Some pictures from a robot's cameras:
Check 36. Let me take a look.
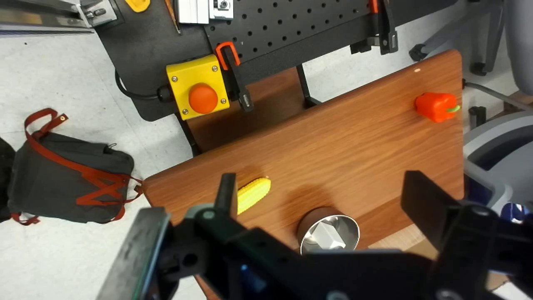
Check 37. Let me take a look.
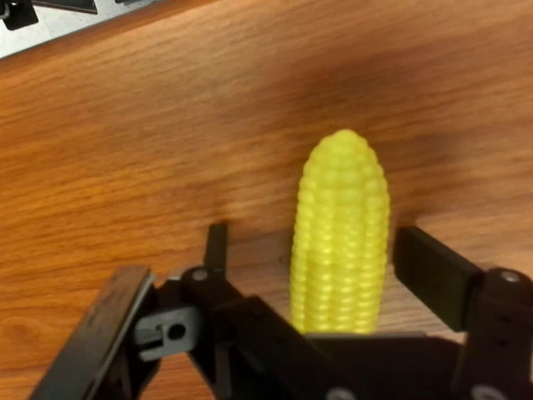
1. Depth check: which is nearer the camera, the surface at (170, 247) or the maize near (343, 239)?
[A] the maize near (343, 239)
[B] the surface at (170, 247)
A
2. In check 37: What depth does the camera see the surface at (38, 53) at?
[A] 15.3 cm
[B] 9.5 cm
A
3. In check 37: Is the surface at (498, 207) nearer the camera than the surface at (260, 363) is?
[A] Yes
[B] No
B
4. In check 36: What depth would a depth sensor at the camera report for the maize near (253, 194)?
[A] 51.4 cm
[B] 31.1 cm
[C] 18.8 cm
A
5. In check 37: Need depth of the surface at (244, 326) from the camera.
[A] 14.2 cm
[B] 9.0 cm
B
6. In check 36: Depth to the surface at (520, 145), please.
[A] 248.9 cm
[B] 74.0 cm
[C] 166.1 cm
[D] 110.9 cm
D
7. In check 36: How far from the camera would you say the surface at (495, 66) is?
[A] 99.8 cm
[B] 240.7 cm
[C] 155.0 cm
C
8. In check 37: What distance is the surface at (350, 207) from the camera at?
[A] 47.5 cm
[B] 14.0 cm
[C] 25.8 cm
B
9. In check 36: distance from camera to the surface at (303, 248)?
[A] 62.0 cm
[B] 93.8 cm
A
